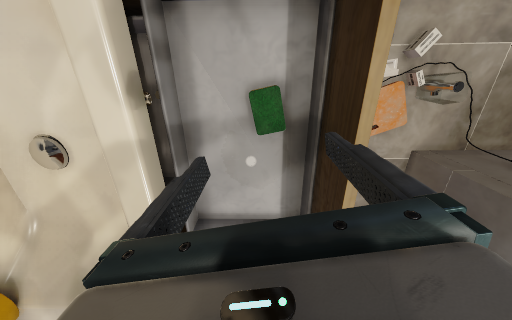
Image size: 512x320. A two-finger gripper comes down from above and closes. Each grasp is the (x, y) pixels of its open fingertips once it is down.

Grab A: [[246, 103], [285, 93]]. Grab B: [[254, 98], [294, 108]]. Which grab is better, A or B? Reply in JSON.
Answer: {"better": "A", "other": "finger_hits_object"}

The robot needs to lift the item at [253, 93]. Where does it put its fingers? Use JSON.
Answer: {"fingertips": [[248, 114], [287, 105]]}

